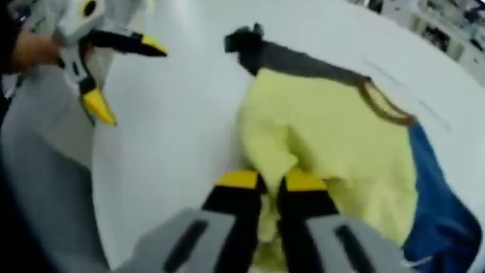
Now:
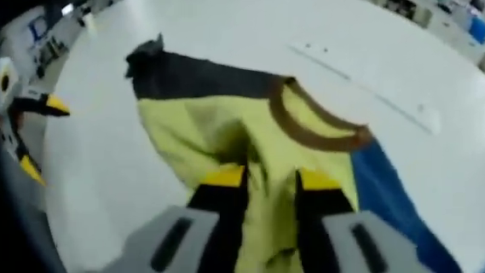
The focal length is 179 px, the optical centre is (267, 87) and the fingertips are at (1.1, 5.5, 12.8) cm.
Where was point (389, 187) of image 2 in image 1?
[430, 158]
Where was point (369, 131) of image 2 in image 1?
[416, 119]
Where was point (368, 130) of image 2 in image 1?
[415, 118]
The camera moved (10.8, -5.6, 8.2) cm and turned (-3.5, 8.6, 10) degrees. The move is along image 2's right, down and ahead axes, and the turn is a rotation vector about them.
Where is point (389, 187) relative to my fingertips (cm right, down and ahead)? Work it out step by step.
Same point in image 1: (430, 158)
Lens distortion: too large to triangulate
Depth: about 13.6 cm
Right of the camera: about 12.9 cm
Down from the camera: about 10.6 cm
Offset = (right, down, depth) - fingertips = (12.9, 10.6, 13.6) - (1.1, 5.5, 12.8) = (11.8, 5.1, 0.8) cm
Between the fingers? no
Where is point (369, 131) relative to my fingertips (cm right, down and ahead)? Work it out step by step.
Same point in image 1: (416, 119)
Lens distortion: too large to triangulate
Depth: about 18.6 cm
Right of the camera: about 12.3 cm
Down from the camera: about 5.4 cm
Offset = (right, down, depth) - fingertips = (12.3, 5.4, 18.6) - (1.1, 5.5, 12.8) = (11.2, -0.1, 5.8) cm
Between the fingers? no
